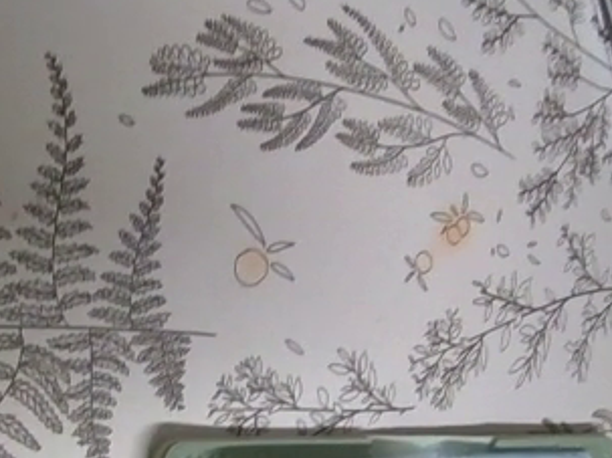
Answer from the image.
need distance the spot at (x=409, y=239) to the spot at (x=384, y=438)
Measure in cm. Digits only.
4.9
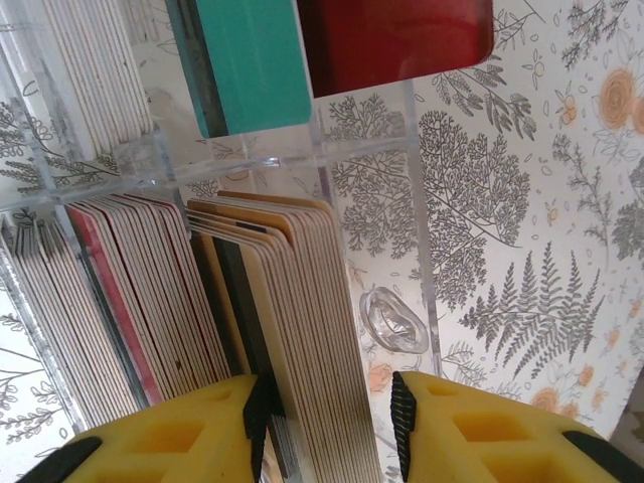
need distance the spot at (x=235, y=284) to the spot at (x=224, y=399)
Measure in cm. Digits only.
2.3
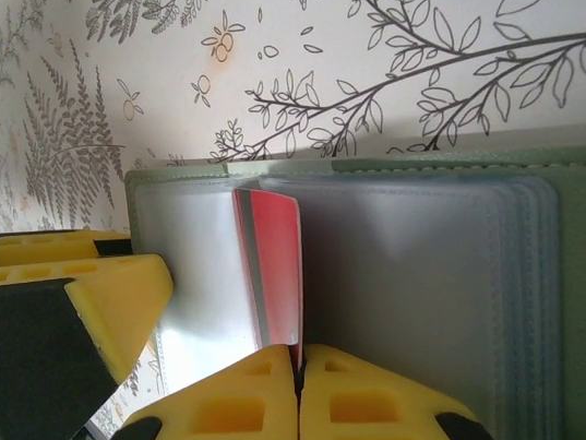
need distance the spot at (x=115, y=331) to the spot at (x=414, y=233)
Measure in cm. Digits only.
9.3
